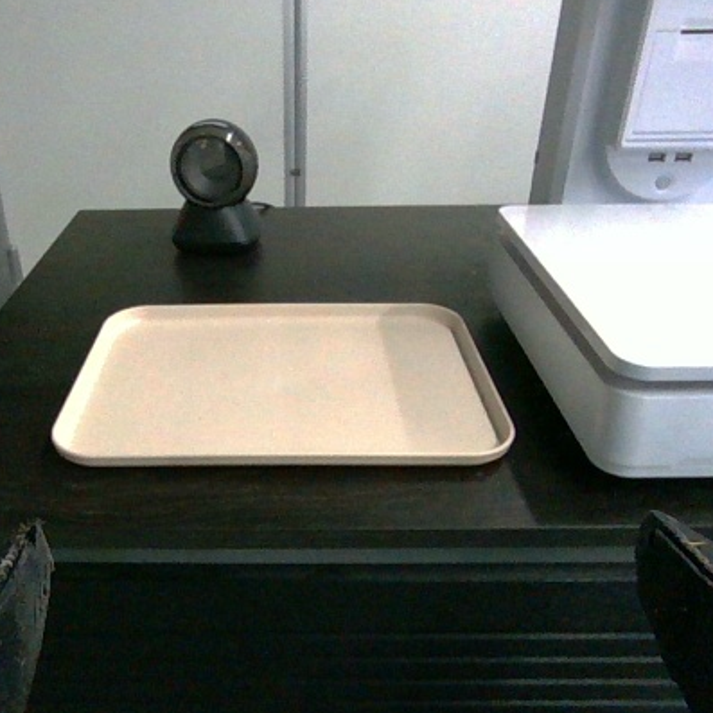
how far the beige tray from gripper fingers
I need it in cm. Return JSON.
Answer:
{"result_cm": 44.8}
